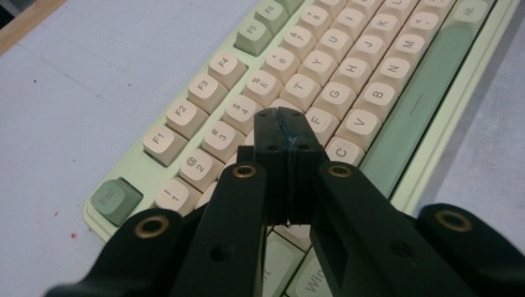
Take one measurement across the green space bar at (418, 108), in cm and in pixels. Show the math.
Real size ≈ 1.7 cm
Endpoints: (400, 98), (432, 116)
Size in pixels = √((432 - 400)² + (116 - 98)²) = 37 px
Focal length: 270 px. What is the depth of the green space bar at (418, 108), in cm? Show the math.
Distance from the camera = focal length · real size / size in pixels = 270 · 1.7 / 37 = 12.4 cm
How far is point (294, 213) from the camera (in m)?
0.089
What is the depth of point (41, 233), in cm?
17.5
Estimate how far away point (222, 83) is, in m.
0.157
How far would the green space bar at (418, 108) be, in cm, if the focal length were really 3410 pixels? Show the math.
Distance from the camera = focal length · real size / size in pixels = 3410 · 1.7 / 37 = 156.7 cm
